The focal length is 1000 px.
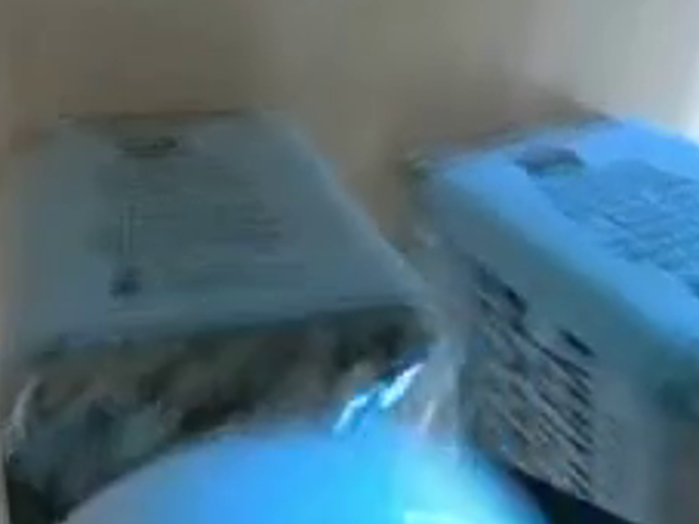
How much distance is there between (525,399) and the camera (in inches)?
5.72

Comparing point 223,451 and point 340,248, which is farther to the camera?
point 340,248

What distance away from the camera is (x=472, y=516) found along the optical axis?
73 mm

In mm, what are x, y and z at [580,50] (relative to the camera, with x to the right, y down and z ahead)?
(37, -35, 180)

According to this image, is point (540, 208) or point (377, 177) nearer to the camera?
point (540, 208)

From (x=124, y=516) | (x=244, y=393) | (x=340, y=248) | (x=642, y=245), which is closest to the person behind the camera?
(x=124, y=516)

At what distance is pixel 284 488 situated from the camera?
0.070 meters

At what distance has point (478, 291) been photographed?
0.506 ft

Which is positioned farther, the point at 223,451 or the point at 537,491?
the point at 537,491

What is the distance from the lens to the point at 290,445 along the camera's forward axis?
0.242 feet

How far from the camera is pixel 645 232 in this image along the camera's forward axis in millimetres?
136

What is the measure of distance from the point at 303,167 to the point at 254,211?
18 millimetres

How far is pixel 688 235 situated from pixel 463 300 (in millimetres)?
37

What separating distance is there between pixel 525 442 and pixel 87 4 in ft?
0.294

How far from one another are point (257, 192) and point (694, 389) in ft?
0.178

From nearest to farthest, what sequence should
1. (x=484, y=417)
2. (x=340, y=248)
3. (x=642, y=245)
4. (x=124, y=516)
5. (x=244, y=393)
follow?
(x=124, y=516) < (x=244, y=393) < (x=340, y=248) < (x=642, y=245) < (x=484, y=417)

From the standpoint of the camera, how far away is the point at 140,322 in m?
0.094

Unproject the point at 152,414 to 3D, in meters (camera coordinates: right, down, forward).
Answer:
(-0.018, 0.014, 0.088)

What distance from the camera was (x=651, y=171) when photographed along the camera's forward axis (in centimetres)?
15.6

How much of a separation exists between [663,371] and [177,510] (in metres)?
0.063

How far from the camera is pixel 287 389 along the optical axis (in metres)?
0.092

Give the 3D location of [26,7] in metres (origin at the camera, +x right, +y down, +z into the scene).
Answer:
(-0.048, -0.038, 0.143)
